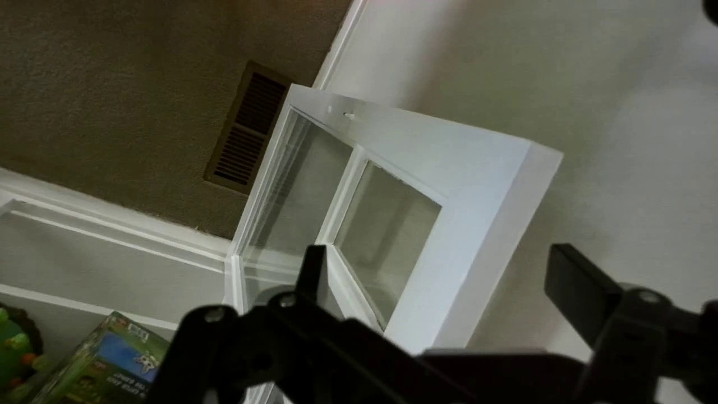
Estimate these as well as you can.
Say the depth of pixel (76, 380).
Answer:
24.8 inches
How much is the distance from pixel (76, 380) to pixel (178, 68)?
Answer:
28.6 inches
If I'm looking through this camera, how far away is pixel (228, 171)?
Answer:
45.0 inches
In the actual world, pixel (162, 152) is how far from pixel (228, 171)?
Answer:
6.7 inches
Quick one: depth of pixel (36, 232)?
Answer:
36.6 inches
Give me the depth of pixel (162, 152).
Answer:
42.2 inches
What's the range from the camera to pixel (49, 321)?
Answer:
27.9 inches
